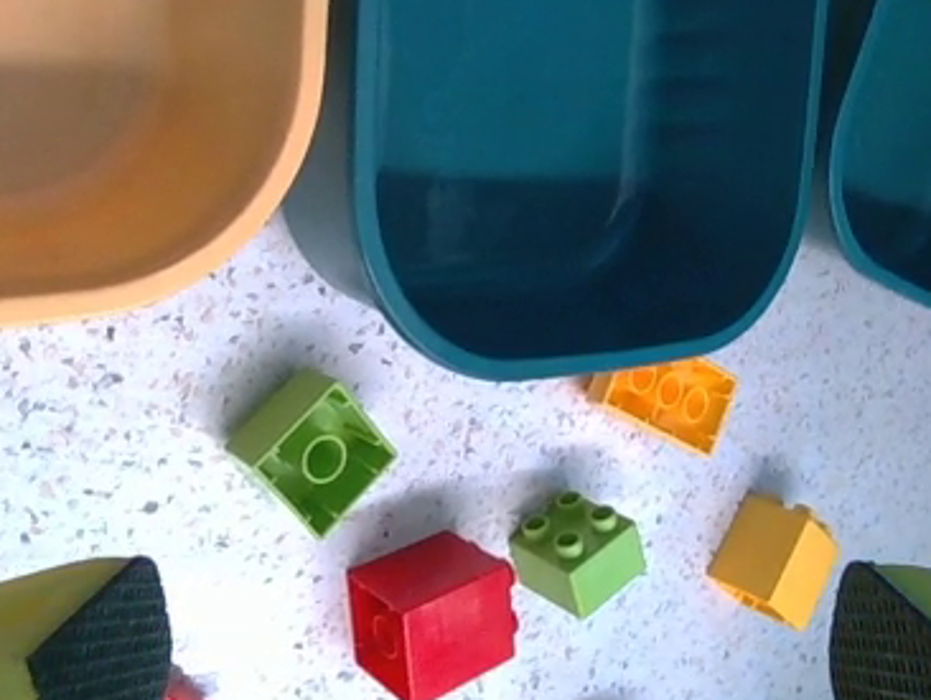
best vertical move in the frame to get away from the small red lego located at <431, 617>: up
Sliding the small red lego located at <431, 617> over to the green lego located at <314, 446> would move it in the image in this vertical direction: up.
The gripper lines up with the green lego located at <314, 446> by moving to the left.
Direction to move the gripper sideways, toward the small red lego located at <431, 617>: left.
